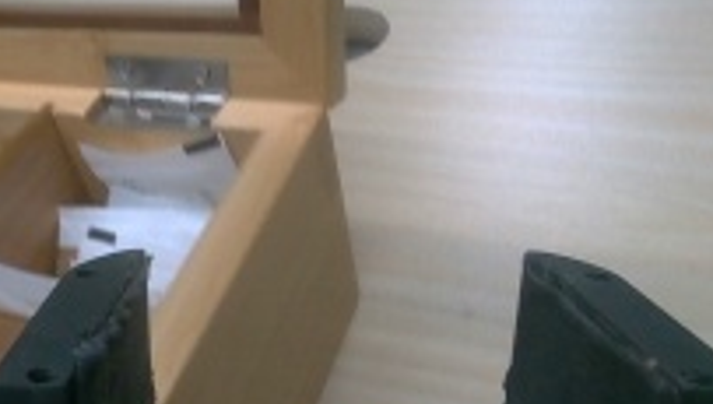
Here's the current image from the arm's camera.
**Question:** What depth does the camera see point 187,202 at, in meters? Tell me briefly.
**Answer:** The camera sees point 187,202 at a depth of 0.207 m.

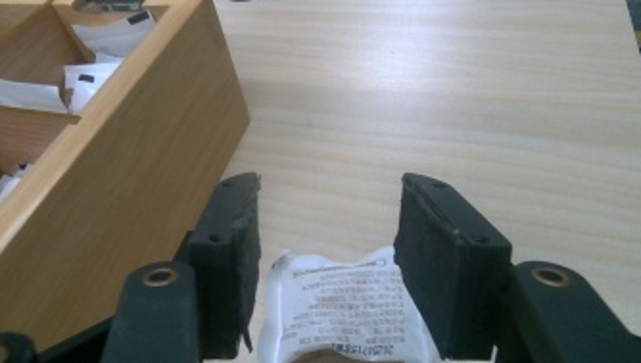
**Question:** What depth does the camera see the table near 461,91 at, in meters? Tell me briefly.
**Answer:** The camera sees the table near 461,91 at a depth of 0.225 m.

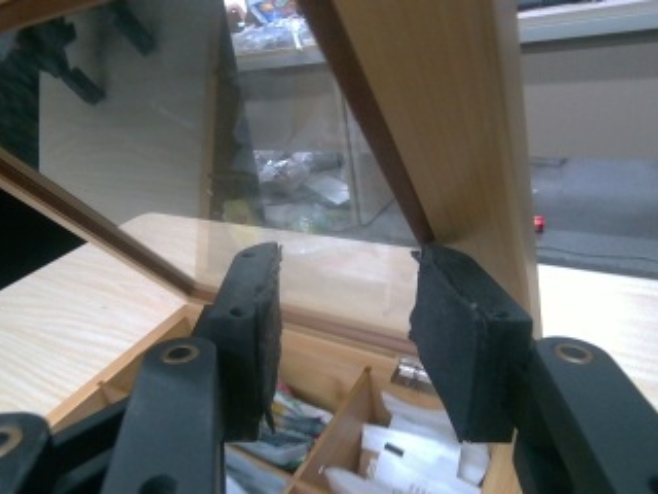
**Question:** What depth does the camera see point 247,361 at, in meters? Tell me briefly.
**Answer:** The camera sees point 247,361 at a depth of 0.071 m.

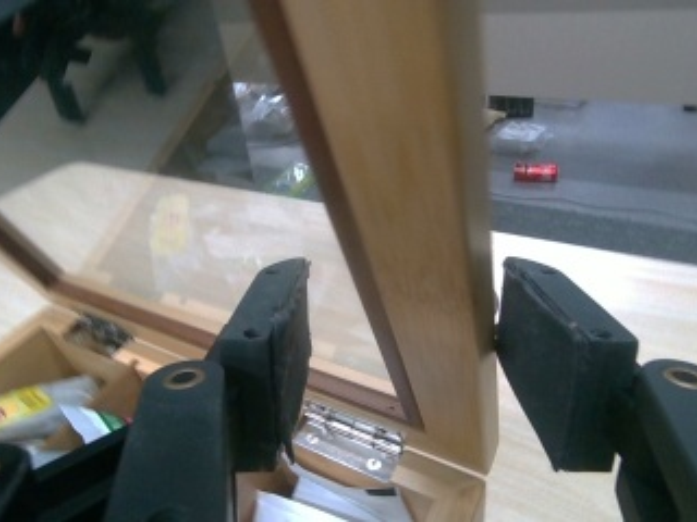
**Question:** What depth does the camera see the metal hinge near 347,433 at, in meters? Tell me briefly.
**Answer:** The camera sees the metal hinge near 347,433 at a depth of 0.163 m.

